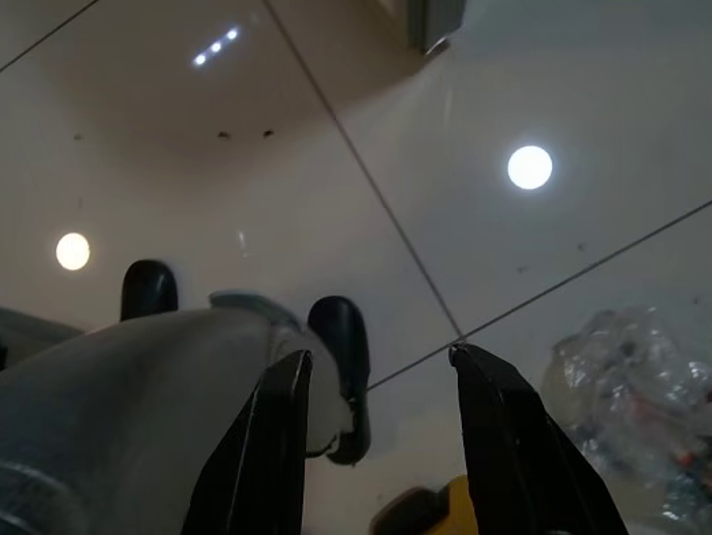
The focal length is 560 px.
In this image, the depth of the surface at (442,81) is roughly 61.7 cm.
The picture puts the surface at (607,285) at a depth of 59.6 cm.
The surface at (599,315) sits 59.4 cm from the camera.
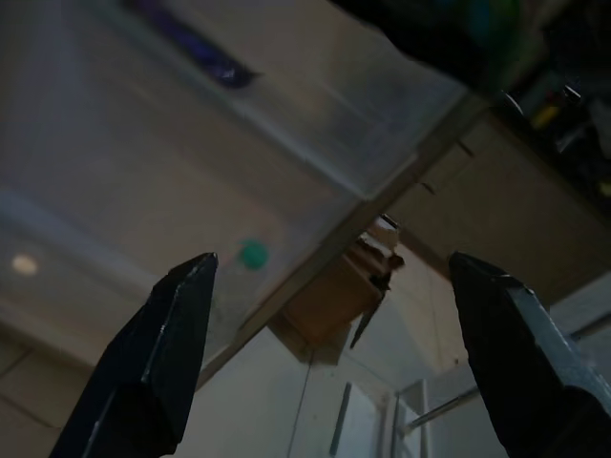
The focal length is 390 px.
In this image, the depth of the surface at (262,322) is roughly 48.9 cm.
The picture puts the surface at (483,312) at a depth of 8.9 cm.
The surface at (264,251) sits 43.1 cm from the camera.
